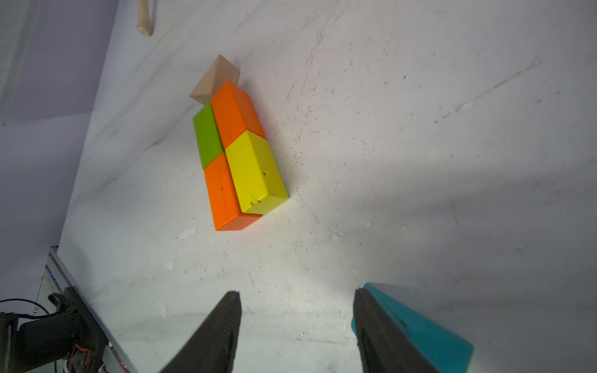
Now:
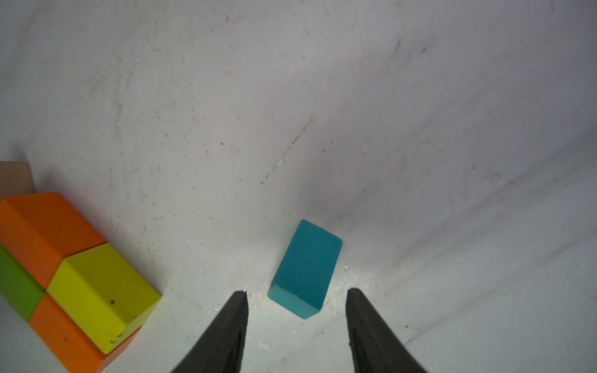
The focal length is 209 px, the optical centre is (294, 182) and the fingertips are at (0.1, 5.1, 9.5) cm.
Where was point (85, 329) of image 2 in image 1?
[238, 186]
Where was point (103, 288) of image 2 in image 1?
[262, 162]
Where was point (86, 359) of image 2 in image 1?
[228, 210]
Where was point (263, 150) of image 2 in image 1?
[451, 88]
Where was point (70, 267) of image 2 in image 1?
[248, 136]
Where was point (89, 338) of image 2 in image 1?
[236, 195]
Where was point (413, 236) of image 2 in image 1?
out of view
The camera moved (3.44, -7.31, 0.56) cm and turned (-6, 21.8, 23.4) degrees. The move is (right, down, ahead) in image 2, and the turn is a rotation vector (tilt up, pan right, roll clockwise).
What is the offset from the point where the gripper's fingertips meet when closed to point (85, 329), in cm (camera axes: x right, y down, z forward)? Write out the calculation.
Same point in image 1: (238, 186)
Lens distortion: small, but non-square pixels can throw off triangulation
Depth ~ 13.9 cm
Right of the camera ~ -13.9 cm
Down from the camera ~ 9.1 cm
Offset = (right, down, depth) - fingertips = (-13.9, 9.1, 13.9) - (0.1, 5.1, 9.5) = (-14.0, 4.0, 4.4) cm
Between the fingers? no
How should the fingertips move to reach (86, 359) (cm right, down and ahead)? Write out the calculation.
Same point in image 1: (228, 210)
Lens distortion: small, but non-square pixels can throw off triangulation
Depth ~ 14.0 cm
Right of the camera ~ -14.0 cm
Down from the camera ~ 11.1 cm
Offset = (right, down, depth) - fingertips = (-14.0, 11.1, 14.0) - (0.1, 5.1, 9.5) = (-14.1, 6.0, 4.5) cm
Between the fingers? no
